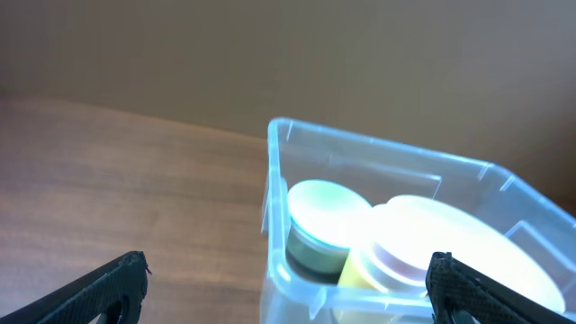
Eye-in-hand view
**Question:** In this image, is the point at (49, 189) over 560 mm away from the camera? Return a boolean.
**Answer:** false

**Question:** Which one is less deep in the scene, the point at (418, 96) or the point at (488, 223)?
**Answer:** Comparing the point at (418, 96) with the point at (488, 223), the nearer to the camera is the point at (488, 223).

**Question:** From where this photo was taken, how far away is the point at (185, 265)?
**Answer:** The point at (185, 265) is at a depth of 321 mm.

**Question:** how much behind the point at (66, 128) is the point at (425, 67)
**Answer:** Relative to the point at (66, 128), the point at (425, 67) is further back by 98 mm.

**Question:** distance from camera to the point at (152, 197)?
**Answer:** Seen from the camera, the point at (152, 197) lies at a depth of 399 mm.

